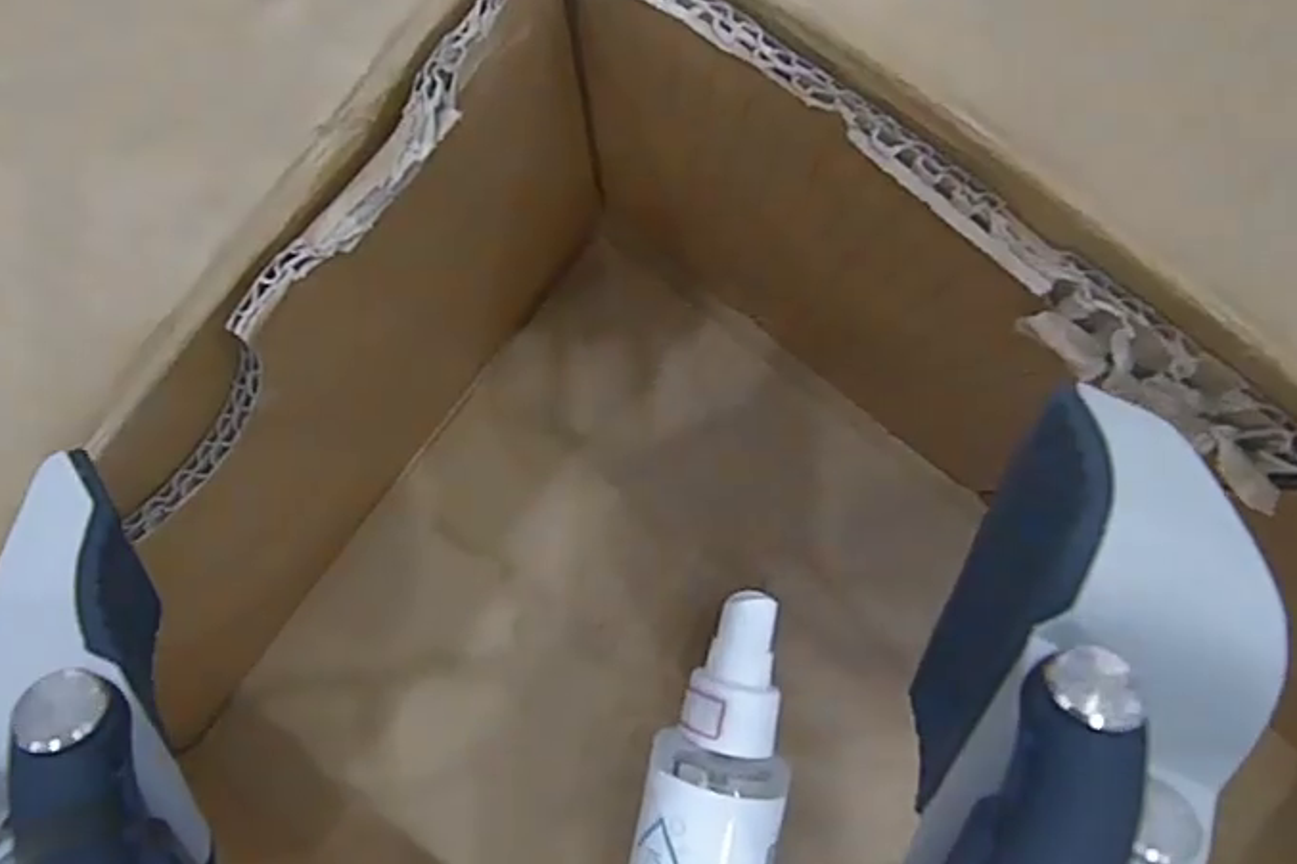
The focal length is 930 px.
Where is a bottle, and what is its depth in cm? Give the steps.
Position in the image: (715, 782)
Edges: (644, 789), (782, 816)
Size in the image = √((782 - 644)² + (816 - 789)²) = 141 px
True size ≈ 3.7 cm
Depth = focal length × true size / size in the image = 930 × 3.7 / 141 = 24.4 cm
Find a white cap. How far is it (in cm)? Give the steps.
Position in the image: (732, 698)
Edges: (725, 753), (744, 591)
Size in the image = √((744 - 725)² + (753 - 591)²) = 163 px
True size ≈ 4.3 cm
Depth = focal length × true size / size in the image = 930 × 4.3 / 163 = 24.5 cm
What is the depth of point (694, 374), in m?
0.287
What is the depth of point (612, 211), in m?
0.278
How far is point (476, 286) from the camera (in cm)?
23.0
